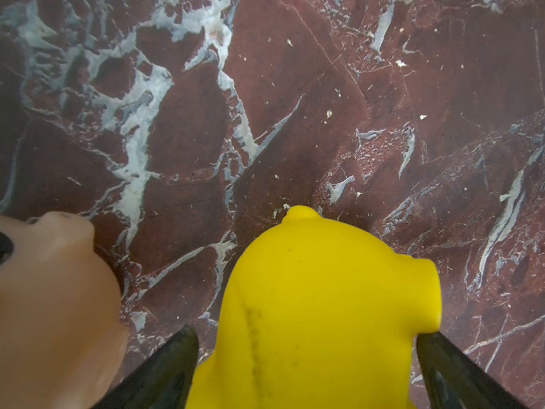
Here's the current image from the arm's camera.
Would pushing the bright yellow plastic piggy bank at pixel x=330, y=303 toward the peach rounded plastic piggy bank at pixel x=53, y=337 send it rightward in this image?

No

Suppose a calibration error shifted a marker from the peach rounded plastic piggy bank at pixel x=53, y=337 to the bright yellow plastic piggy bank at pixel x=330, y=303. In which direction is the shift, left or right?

Right

